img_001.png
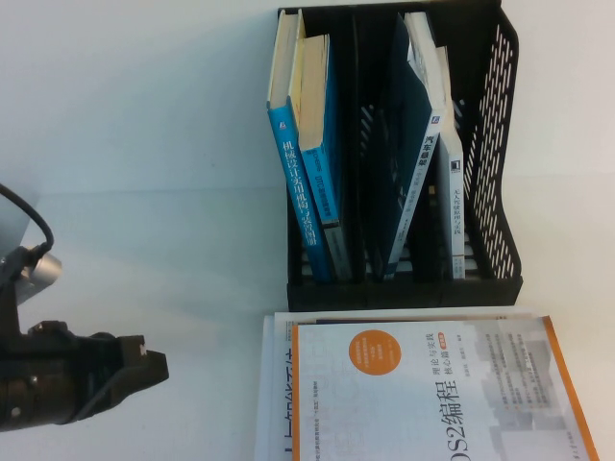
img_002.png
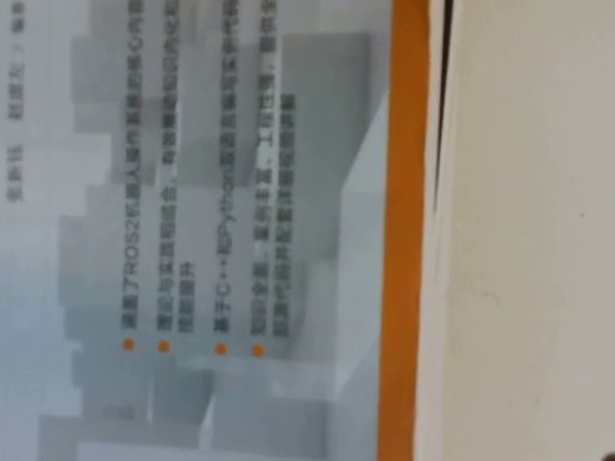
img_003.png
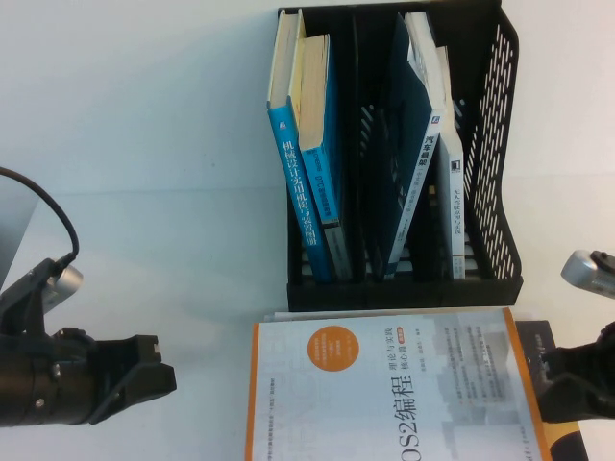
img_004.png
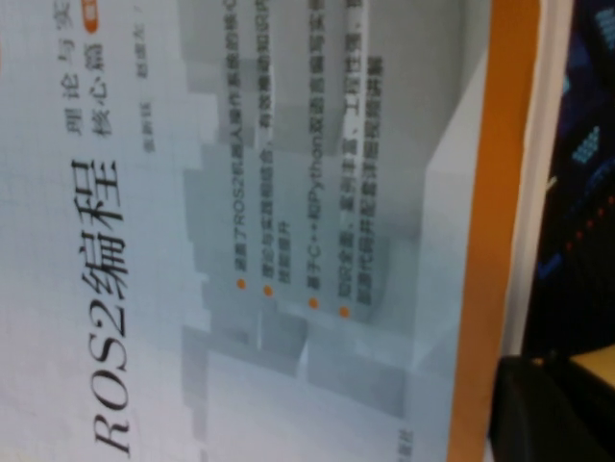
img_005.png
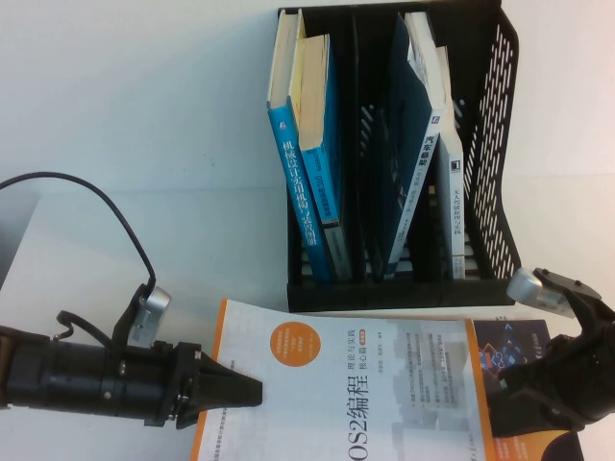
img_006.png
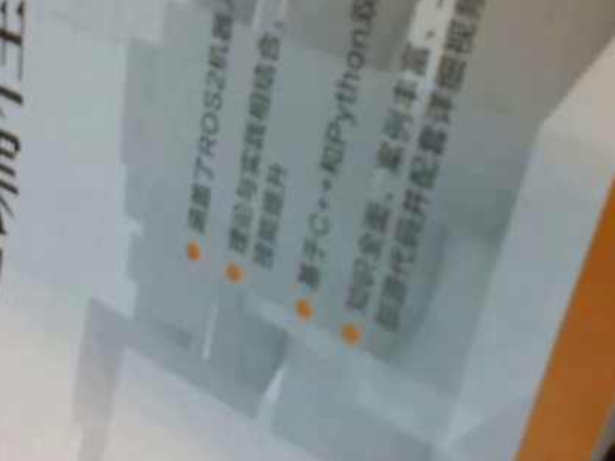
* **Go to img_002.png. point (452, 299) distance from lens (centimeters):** 27.4
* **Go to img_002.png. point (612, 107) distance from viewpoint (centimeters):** 26.9
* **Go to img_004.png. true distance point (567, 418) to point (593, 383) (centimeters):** 1.5
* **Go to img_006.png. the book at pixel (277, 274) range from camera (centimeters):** 12.7
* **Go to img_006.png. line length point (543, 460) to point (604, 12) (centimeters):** 5.4
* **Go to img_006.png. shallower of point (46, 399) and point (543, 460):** point (543, 460)
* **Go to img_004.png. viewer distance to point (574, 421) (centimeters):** 8.9
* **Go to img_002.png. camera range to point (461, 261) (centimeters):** 27.4
